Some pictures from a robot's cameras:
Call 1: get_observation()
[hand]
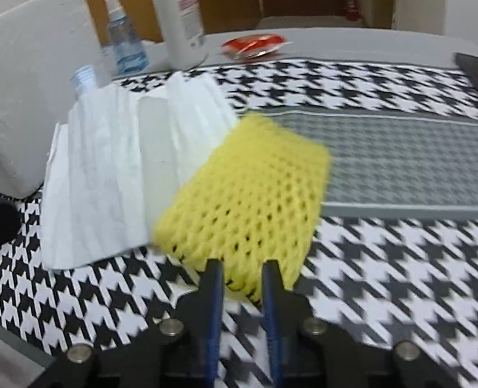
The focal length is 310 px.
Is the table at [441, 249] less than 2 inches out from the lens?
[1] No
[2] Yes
[1]

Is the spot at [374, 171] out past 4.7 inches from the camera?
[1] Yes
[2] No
[1]

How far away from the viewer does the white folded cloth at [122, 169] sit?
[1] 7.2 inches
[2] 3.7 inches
[1]

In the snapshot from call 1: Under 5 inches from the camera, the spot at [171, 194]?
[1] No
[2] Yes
[1]

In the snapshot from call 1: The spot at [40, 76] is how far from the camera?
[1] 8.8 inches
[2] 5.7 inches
[1]

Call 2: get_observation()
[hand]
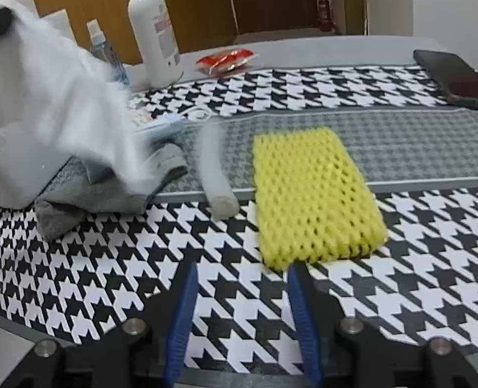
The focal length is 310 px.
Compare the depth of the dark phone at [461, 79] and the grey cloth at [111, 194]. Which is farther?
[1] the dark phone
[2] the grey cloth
[1]

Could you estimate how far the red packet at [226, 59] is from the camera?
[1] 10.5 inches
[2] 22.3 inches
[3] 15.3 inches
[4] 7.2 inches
[3]

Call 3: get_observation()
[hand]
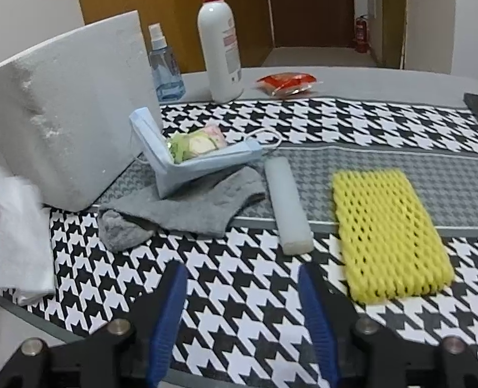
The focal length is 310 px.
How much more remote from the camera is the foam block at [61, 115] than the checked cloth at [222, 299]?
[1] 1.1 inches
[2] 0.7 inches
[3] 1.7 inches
[3]

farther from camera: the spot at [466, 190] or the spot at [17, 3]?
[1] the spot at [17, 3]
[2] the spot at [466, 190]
[1]

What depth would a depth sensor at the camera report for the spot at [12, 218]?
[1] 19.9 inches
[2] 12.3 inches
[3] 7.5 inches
[3]

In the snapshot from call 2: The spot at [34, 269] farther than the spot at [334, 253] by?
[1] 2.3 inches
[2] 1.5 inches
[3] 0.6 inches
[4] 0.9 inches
[2]

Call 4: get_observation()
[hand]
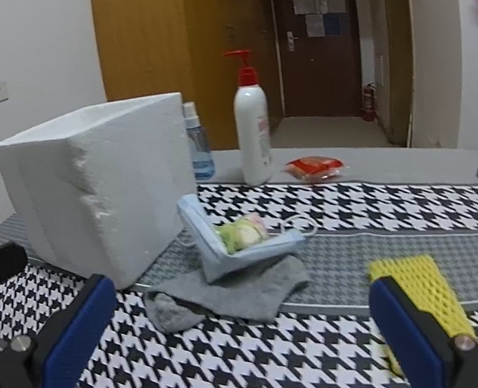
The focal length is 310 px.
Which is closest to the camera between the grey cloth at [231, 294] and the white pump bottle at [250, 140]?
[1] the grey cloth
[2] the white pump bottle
[1]

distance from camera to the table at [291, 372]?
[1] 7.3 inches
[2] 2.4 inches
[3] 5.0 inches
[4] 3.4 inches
[1]

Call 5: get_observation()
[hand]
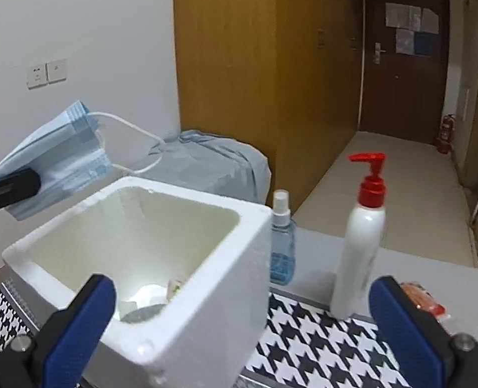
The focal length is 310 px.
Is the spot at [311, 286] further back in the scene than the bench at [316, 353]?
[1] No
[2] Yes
[2]

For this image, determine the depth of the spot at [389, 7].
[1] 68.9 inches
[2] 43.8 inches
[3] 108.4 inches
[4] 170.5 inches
[3]

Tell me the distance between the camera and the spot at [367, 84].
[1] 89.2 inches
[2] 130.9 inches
[2]

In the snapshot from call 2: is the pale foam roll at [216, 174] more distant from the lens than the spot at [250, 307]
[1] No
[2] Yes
[2]

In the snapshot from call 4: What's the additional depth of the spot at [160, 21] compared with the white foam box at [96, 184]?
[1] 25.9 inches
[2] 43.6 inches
[2]

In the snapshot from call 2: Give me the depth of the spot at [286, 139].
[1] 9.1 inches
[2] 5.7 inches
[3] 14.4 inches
[1]

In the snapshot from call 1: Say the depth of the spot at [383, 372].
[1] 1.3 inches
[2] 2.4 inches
[2]

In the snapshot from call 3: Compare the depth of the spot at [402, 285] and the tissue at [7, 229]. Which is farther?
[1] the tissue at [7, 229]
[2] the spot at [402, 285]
[1]

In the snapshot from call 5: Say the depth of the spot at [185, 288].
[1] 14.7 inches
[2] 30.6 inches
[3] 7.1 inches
[3]

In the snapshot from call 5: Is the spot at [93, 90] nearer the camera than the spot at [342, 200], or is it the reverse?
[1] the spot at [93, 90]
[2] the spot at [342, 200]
[1]

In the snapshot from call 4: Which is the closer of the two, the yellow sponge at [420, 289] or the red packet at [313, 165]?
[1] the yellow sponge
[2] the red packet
[1]

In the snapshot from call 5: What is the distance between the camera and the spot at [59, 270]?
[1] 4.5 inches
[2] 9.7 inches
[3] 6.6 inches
[2]

